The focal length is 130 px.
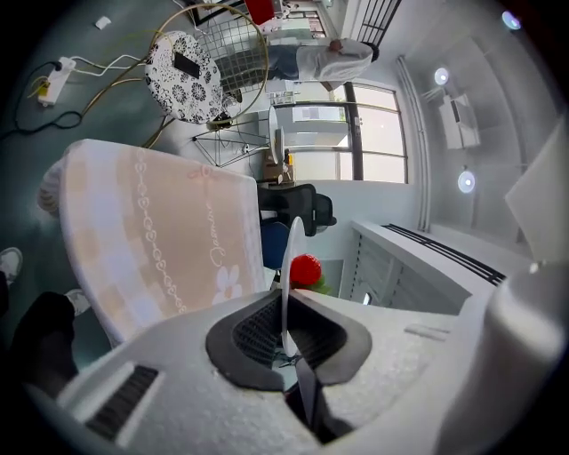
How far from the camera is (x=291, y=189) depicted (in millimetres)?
1184

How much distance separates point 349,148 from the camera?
11.564 ft

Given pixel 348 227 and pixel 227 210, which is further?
pixel 348 227

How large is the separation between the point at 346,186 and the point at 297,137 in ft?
6.047

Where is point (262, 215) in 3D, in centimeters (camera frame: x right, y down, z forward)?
(-21.3, -8.4, 128.3)

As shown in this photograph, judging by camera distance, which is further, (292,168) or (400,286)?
(292,168)

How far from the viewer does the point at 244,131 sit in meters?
1.896

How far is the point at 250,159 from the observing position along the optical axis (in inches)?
89.01

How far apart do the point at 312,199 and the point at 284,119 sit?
2389mm

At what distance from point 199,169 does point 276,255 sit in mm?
1053

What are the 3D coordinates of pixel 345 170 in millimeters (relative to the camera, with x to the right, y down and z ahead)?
(1865, -1663, 3745)

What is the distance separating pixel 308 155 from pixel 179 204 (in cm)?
420.1

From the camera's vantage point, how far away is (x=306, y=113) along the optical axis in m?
3.360

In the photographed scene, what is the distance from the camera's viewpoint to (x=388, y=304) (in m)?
1.978

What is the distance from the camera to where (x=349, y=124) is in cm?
329.3

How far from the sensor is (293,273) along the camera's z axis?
116 mm

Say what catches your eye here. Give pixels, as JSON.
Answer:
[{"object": "plate", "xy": [287, 257]}]

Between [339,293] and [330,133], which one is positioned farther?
[339,293]
